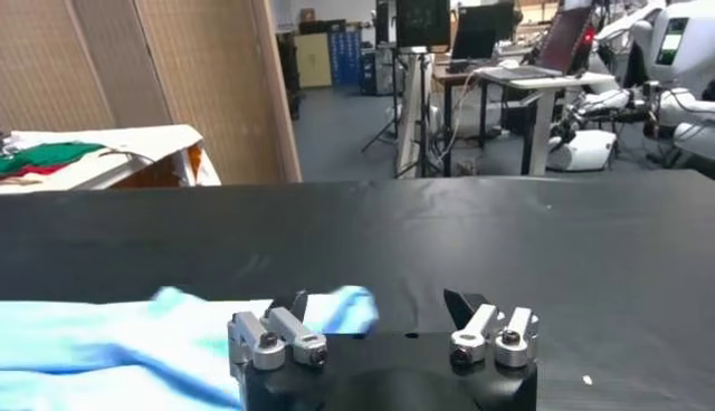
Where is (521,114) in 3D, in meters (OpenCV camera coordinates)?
(1.553, -0.916, 3.505)

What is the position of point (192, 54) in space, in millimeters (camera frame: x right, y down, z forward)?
(-777, -727, 1701)

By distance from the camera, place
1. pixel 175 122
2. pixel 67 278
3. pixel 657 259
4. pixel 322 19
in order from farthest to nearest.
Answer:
pixel 322 19 > pixel 175 122 > pixel 67 278 > pixel 657 259

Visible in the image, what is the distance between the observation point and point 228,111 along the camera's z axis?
1.876 metres

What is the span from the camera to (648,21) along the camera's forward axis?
4.971ft

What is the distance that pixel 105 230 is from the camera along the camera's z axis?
54.0 cm

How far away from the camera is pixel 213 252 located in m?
0.455

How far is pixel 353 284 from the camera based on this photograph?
1.234 ft

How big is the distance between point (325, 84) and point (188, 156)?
554.6 cm

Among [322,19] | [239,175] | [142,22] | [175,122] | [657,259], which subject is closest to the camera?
[657,259]

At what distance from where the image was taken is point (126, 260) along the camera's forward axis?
457 millimetres

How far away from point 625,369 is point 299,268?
0.301 metres

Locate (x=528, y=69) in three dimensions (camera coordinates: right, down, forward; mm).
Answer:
(749, -618, 1609)

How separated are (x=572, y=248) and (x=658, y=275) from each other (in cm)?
7.6

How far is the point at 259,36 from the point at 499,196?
1604mm

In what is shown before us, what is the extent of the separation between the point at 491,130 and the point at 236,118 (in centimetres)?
251.3

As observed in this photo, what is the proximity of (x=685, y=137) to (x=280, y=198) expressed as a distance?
1.651 m

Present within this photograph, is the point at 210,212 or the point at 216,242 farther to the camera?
the point at 210,212

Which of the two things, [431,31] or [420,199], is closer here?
[420,199]

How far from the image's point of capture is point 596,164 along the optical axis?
2464mm

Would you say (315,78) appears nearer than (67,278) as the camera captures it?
No

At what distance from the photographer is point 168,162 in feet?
4.077

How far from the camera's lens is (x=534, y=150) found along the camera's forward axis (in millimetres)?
1590
